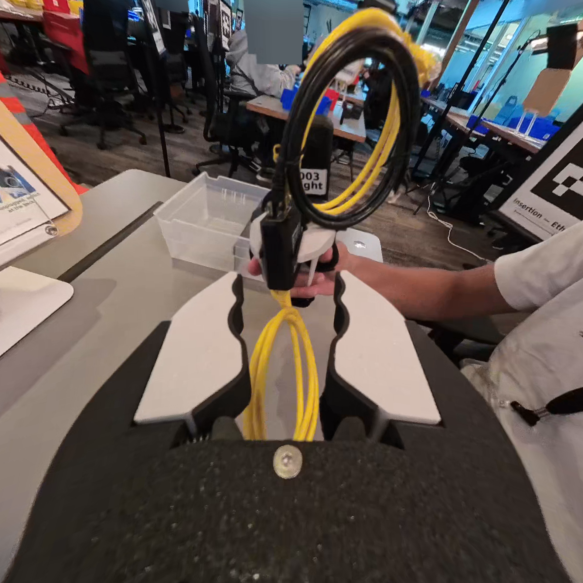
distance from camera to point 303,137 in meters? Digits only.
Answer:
0.14
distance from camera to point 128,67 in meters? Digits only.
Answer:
2.15
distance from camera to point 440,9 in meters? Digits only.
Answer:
4.70
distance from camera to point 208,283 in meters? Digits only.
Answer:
0.47
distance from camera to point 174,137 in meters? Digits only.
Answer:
2.75
